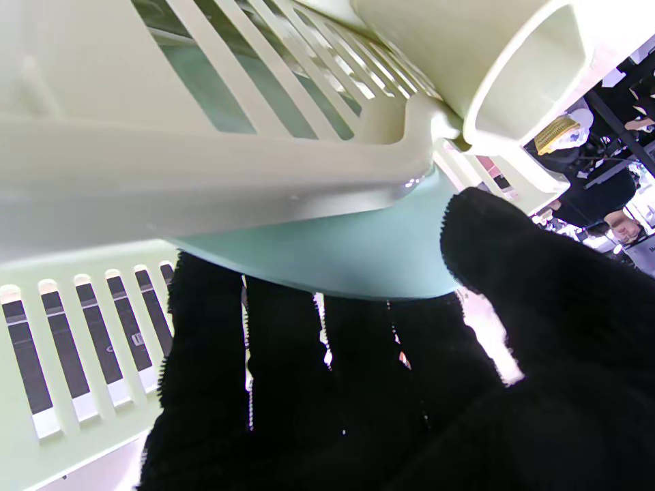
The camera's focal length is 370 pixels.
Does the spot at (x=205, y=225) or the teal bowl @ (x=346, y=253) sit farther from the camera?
The teal bowl @ (x=346, y=253)
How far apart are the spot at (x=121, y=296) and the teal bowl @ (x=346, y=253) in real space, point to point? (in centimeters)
28.3 cm
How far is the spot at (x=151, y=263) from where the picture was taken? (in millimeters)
354 mm
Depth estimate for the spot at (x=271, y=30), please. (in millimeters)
144 mm
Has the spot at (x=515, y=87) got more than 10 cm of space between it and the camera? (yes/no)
Yes
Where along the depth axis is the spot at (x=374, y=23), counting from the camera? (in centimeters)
18.9 cm
